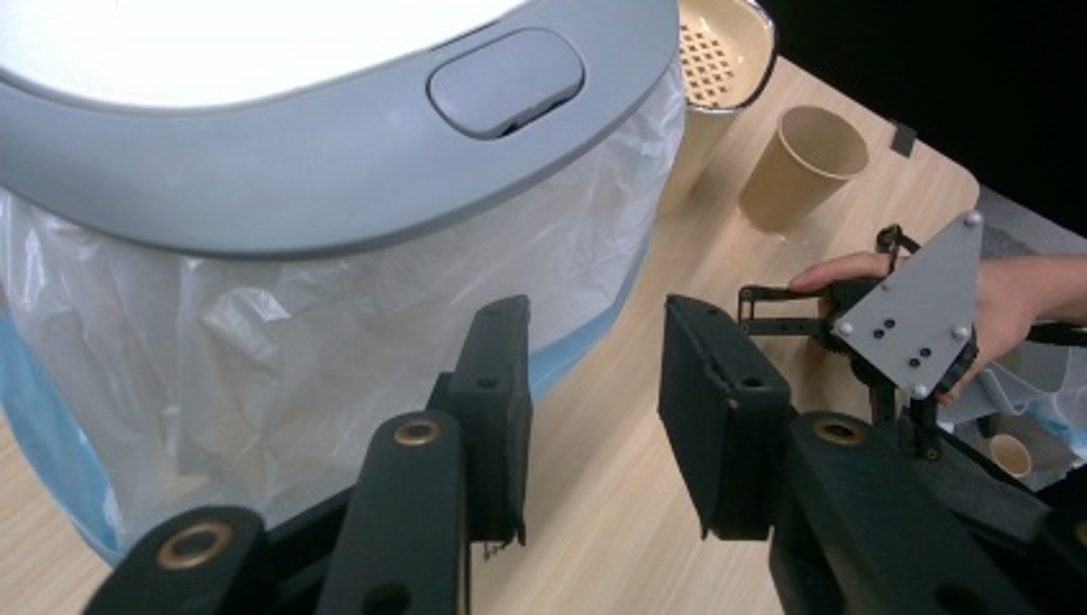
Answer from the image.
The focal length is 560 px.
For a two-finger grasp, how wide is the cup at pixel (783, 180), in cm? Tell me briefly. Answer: 6.2 cm, roughly.
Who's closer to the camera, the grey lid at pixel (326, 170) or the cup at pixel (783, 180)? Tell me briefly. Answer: That would be the grey lid.
